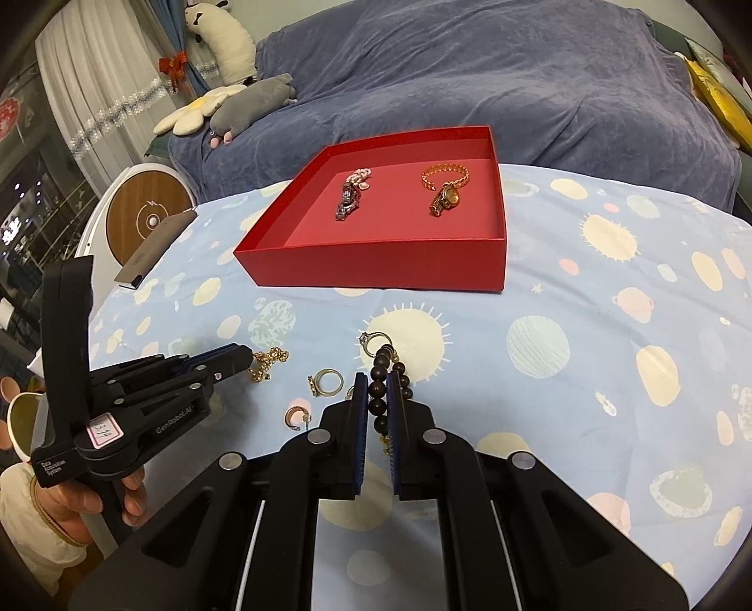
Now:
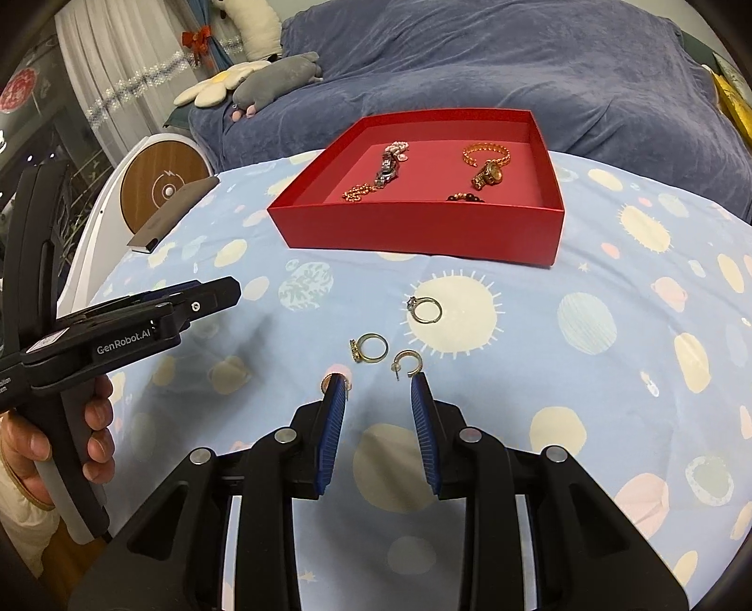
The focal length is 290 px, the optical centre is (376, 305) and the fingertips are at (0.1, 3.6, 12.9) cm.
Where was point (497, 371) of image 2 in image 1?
[443, 400]
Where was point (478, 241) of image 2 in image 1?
[427, 273]
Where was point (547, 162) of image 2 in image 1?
[498, 184]
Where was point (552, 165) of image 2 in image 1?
[499, 188]
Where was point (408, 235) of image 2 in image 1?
[363, 271]
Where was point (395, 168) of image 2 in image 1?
[356, 198]
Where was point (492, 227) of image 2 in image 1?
[439, 259]
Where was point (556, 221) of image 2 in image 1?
[500, 250]
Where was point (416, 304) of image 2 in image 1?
[368, 339]
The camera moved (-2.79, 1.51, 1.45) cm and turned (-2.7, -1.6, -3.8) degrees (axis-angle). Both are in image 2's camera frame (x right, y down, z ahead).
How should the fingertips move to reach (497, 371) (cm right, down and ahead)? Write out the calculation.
Match in image 1: (443, 400)
Lens distortion: too large to triangulate
Depth ≈ 15.4 cm
Right of the camera ≈ 7.0 cm
Down from the camera ≈ 3.8 cm
From the fingertips = (right, down, depth) − fingertips = (7.0, 3.8, 15.4) − (0.1, 3.6, 12.9) = (6.9, 0.2, 2.5) cm
Between the fingers? no
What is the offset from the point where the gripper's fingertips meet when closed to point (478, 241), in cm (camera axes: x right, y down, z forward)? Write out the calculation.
Match in image 1: (427, 273)
Lens distortion: too large to triangulate
Depth ≈ 19.2 cm
Right of the camera ≈ 7.2 cm
Down from the camera ≈ -4.5 cm
From the fingertips = (right, down, depth) − fingertips = (7.2, -4.5, 19.2) − (0.1, 3.6, 12.9) = (7.1, -8.1, 6.3) cm
Between the fingers? no
